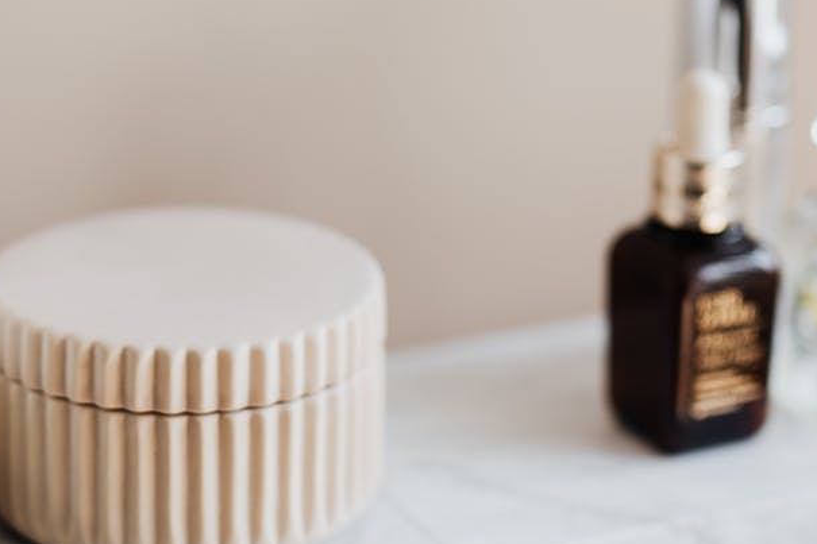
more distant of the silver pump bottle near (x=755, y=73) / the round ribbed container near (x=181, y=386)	silver pump bottle
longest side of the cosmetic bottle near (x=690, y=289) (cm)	11
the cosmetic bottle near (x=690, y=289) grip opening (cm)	5
